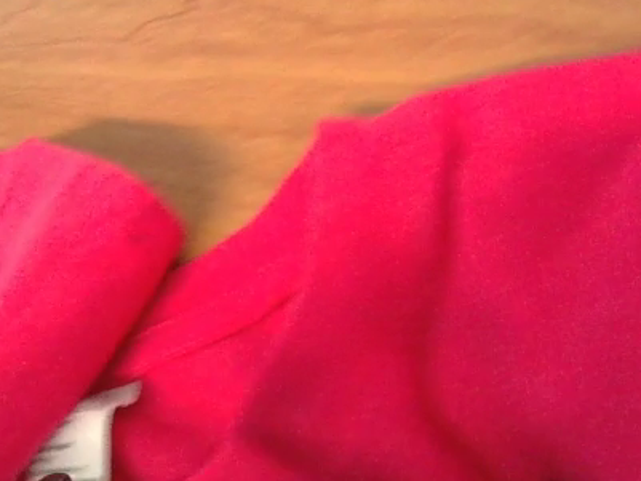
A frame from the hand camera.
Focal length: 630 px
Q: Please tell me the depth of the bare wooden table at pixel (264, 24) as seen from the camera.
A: From the viewpoint of this photo, the bare wooden table at pixel (264, 24) is 19.2 centimetres away.
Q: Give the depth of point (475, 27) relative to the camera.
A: The camera's distance to point (475, 27) comes out to 15.2 centimetres.
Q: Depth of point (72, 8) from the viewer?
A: From where the picture was taken, point (72, 8) is about 25.7 centimetres away.
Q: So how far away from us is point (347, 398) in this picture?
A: The distance from the camera to point (347, 398) is 12.0 centimetres.
